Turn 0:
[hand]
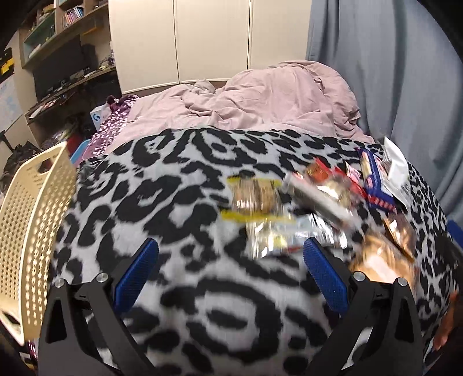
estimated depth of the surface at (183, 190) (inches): 7.5
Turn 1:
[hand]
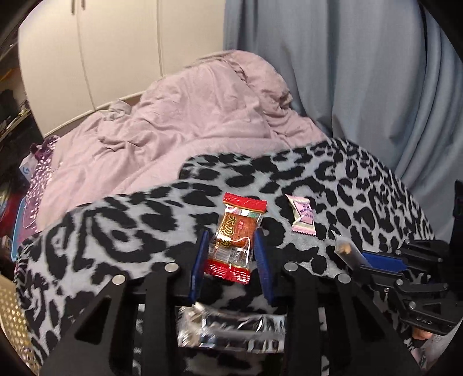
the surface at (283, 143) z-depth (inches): 25.1
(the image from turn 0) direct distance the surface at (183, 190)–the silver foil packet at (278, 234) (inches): 4.3
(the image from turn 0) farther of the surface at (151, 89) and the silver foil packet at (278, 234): surface at (151, 89)
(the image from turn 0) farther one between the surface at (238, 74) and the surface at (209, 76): surface at (209, 76)
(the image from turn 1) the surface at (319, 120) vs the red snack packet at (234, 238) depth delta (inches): 19.4
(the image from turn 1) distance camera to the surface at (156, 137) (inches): 18.9
